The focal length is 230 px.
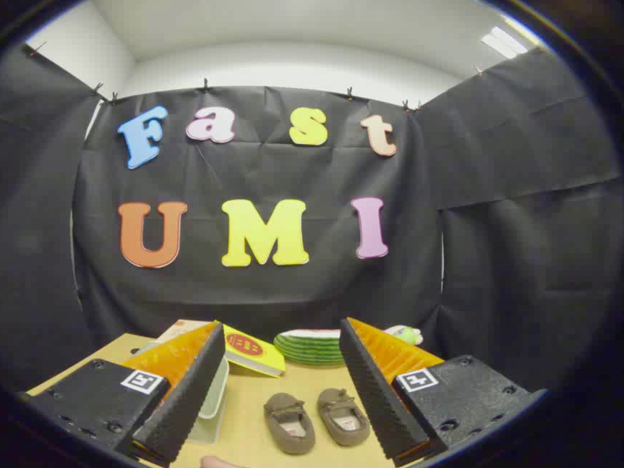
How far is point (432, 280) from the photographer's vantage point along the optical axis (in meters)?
1.01

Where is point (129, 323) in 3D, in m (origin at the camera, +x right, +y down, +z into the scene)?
(-0.819, 0.495, 0.742)

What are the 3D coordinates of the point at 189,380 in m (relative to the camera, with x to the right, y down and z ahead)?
(-0.049, 0.073, 0.069)

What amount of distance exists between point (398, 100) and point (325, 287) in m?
1.34

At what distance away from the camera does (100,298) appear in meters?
0.71

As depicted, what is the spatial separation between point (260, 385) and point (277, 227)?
2.238ft

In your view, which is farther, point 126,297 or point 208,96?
point 208,96

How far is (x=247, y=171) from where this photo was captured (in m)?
0.95

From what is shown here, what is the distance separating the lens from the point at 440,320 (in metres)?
0.97

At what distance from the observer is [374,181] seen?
3.411 ft

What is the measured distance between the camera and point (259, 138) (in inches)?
38.67

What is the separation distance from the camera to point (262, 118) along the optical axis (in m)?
0.99

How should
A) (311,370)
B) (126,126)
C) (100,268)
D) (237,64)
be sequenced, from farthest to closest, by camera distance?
(237,64)
(126,126)
(100,268)
(311,370)

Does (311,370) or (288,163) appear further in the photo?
(288,163)

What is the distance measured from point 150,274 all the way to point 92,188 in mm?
635

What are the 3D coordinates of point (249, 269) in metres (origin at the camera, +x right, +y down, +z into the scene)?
(-0.249, 0.164, 0.899)

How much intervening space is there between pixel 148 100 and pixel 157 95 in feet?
0.22

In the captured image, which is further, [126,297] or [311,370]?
[126,297]

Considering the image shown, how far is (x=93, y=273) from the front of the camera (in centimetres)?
71.4

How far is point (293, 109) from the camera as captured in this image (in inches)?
40.23

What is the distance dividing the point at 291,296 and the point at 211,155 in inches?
31.14

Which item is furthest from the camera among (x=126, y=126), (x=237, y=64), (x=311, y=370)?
(x=237, y=64)

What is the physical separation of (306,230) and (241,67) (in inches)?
48.22
